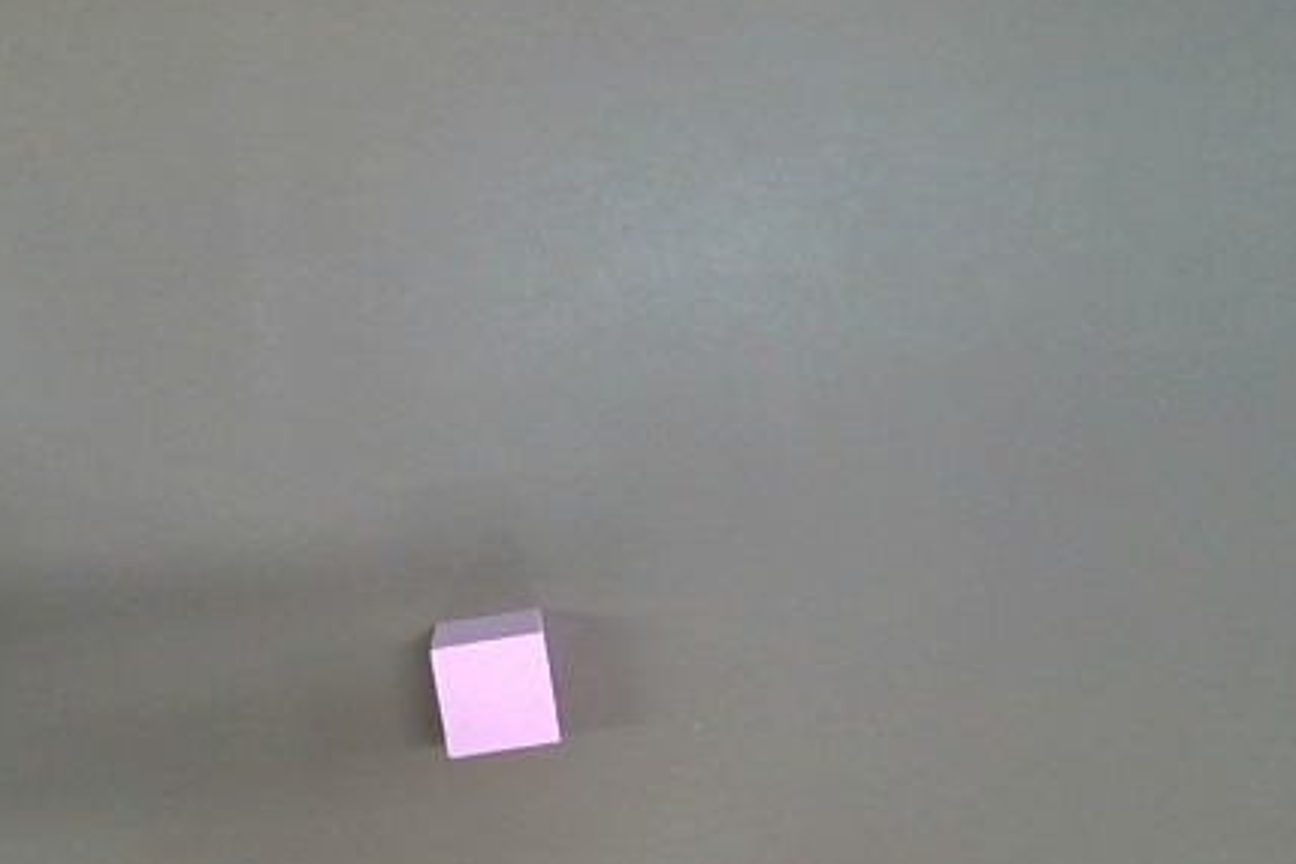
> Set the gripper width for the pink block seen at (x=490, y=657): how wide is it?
Best guess: 5.8 centimeters.
